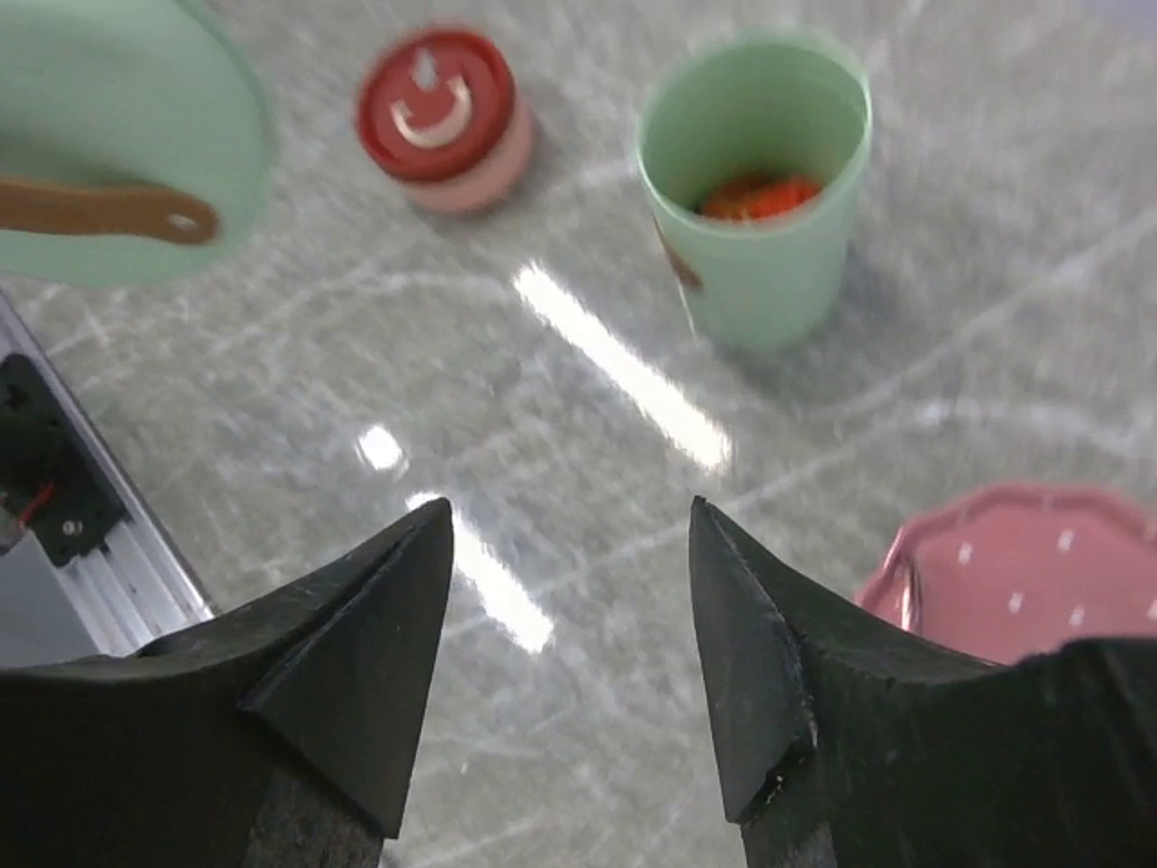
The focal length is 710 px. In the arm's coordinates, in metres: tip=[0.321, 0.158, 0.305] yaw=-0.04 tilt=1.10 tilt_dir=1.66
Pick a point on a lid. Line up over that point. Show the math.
Lid: at (436, 103)
Going straight down, the gripper lands at: (716, 558)
Error right in the picture ≈ -0.171 m
Error up in the picture ≈ 0.306 m
Picture right, in the arm's axes = (cos(yaw), sin(yaw)) = (cos(-0.04), sin(-0.04)) = (0.999, -0.040)
Picture up, in the arm's axes = (-sin(yaw), cos(yaw)) = (0.040, 0.999)
Move = error right × picture right + error up × picture up = -0.171 × (0.999, -0.040) + 0.306 × (0.040, 0.999) = (-0.159, 0.313) m
Goal = tip + move = (0.321, 0.158) + (-0.159, 0.313) = (0.162, 0.471) m
Distance to move = √((-0.159)² + 0.313²) = 0.351 m
Already lined up (within 0.02 m)? 0.351 ≥ 0.02, so no
